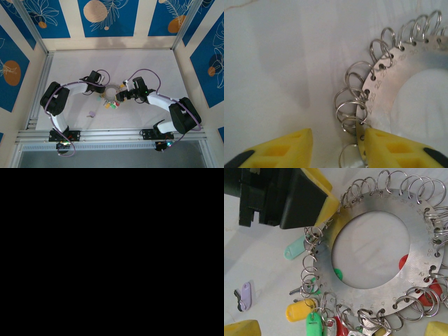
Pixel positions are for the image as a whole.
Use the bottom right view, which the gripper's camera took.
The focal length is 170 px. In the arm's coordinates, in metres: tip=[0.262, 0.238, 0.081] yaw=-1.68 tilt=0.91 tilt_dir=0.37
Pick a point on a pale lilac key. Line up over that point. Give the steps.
Pale lilac key: at (245, 296)
Where the gripper would land: (379, 326)
Error right in the picture ≈ -0.223 m
Error up in the picture ≈ 0.043 m
Picture right, in the arm's axes = (cos(yaw), sin(yaw)) = (cos(-1.68), sin(-1.68)) = (-0.109, -0.994)
Picture up, in the arm's axes = (-sin(yaw), cos(yaw)) = (0.994, -0.109)
Move = error right × picture right + error up × picture up = -0.223 × (-0.109, -0.994) + 0.043 × (0.994, -0.109) = (0.067, 0.217) m
Target = tip + move = (0.262, 0.238) + (0.067, 0.217) = (0.329, 0.455) m
Length of the move = √(0.067² + 0.217²) = 0.227 m
Lined up already (within 0.02 m)? 0.227 ≥ 0.02, so no
